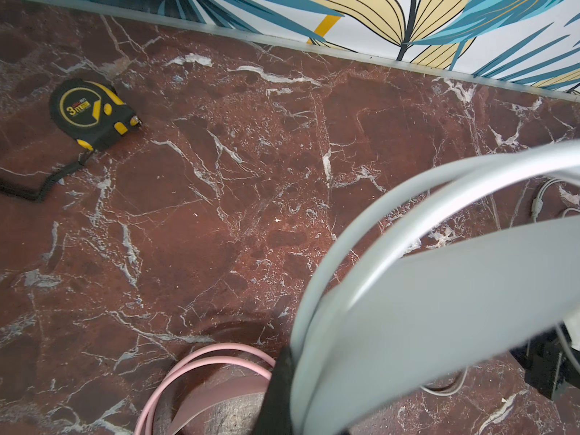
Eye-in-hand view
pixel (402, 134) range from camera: 38.4 cm.
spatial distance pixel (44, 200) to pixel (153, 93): 16.2 cm.
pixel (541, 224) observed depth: 6.7 cm.
